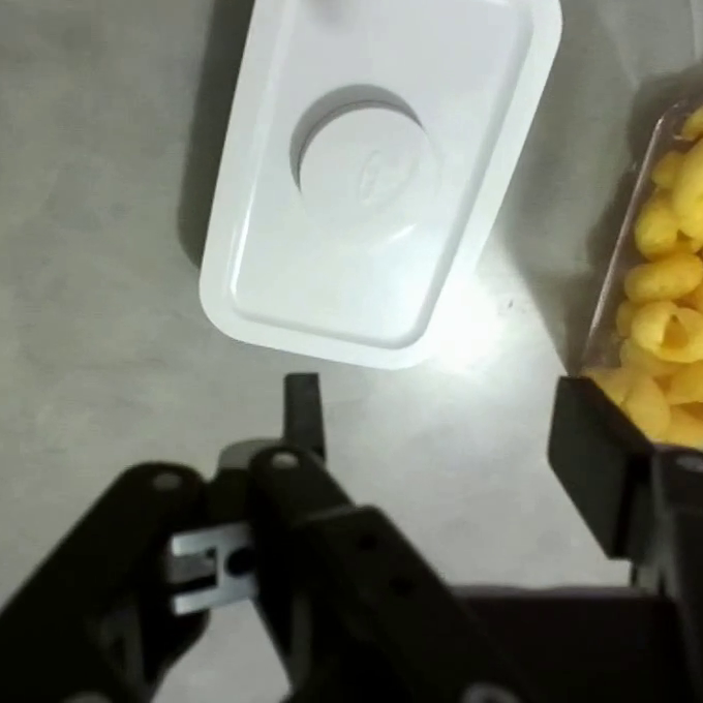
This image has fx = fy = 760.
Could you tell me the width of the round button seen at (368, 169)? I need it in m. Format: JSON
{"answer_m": 0.057}
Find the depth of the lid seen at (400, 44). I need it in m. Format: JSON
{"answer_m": 0.288}
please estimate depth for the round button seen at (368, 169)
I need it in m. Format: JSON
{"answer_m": 0.311}
